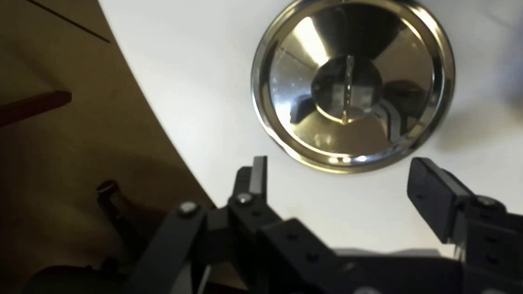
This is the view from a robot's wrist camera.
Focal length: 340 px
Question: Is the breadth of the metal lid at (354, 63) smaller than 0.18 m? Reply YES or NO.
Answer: YES

